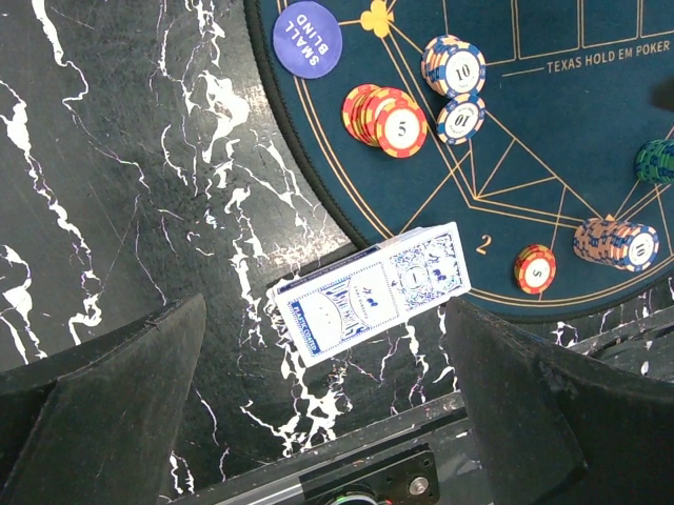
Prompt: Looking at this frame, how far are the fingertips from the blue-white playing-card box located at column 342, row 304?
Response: 167 millimetres

